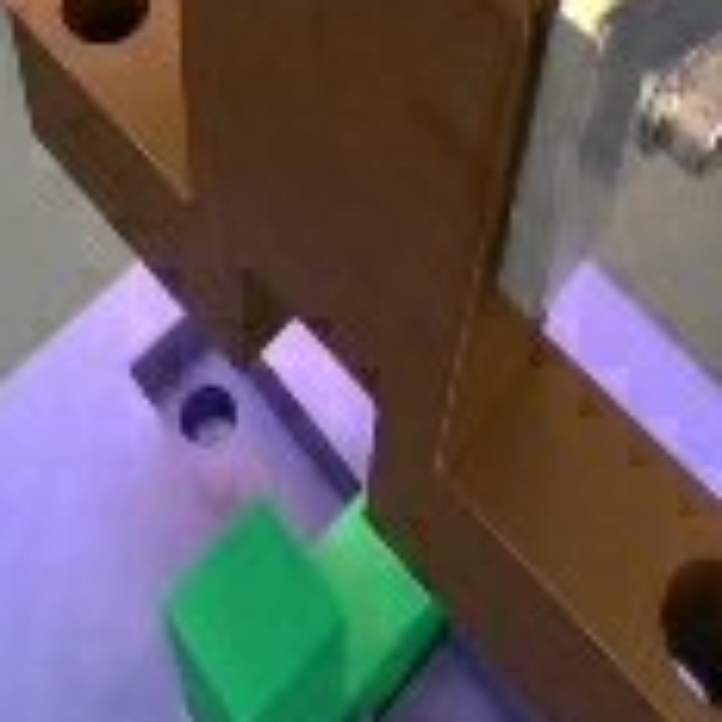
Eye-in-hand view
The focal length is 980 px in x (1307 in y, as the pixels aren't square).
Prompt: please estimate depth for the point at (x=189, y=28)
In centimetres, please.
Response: roughly 16.2 centimetres

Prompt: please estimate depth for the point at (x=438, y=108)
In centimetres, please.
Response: roughly 12.7 centimetres

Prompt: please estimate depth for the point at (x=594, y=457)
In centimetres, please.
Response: roughly 17.5 centimetres

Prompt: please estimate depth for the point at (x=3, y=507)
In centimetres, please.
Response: roughly 28.4 centimetres

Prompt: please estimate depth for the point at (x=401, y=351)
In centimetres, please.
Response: roughly 16.1 centimetres

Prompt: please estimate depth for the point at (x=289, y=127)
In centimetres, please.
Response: roughly 15.5 centimetres

